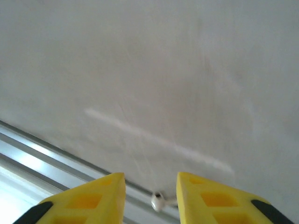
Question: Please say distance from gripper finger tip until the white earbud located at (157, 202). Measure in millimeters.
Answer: Straight-line range from the fingertips to the white earbud located at (157, 202): 125 millimeters.

